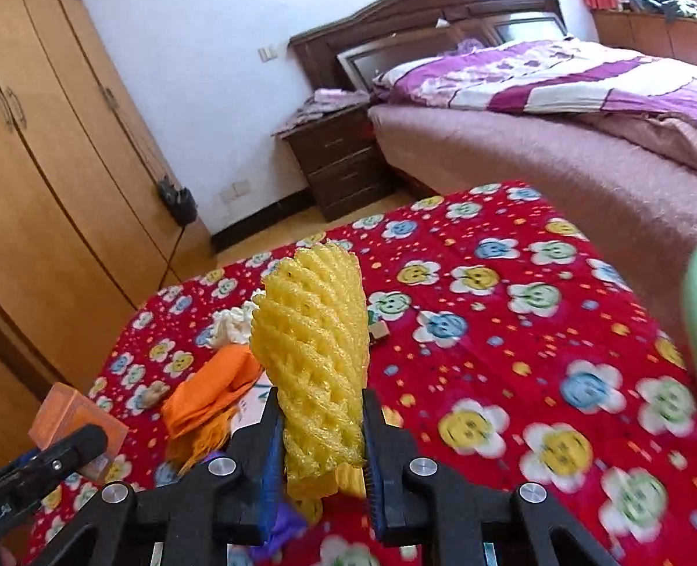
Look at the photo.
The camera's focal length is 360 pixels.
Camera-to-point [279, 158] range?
196.1 centimetres

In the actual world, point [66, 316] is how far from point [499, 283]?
80.5 centimetres

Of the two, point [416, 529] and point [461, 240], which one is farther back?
point [461, 240]

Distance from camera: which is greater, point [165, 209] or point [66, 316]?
point [165, 209]

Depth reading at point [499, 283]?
26.4 centimetres

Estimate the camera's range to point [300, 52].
168.8 centimetres

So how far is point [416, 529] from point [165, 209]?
169.0 centimetres

